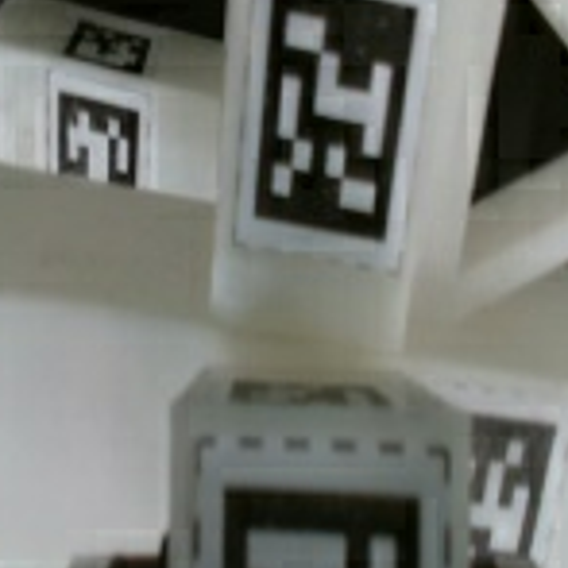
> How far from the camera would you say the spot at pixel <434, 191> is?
8.9 centimeters
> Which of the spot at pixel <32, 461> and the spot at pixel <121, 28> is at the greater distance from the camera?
the spot at pixel <121, 28>
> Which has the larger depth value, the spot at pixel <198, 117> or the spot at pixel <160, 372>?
the spot at pixel <198, 117>
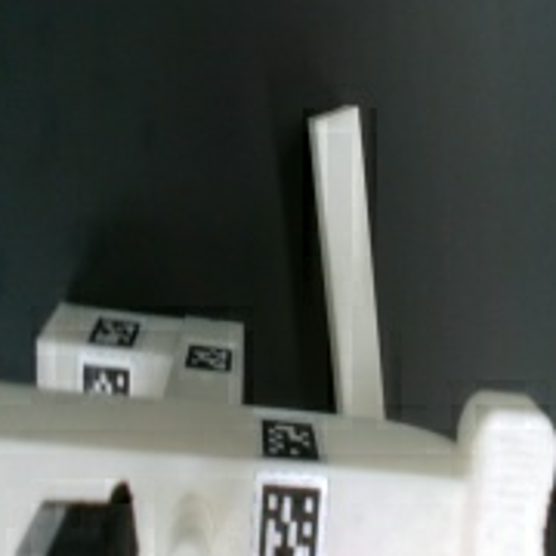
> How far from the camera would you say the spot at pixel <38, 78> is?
24.0 centimeters
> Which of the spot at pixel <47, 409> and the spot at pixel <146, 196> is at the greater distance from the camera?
the spot at pixel <146, 196>
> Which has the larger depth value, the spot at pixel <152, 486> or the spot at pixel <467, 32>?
the spot at pixel <467, 32>
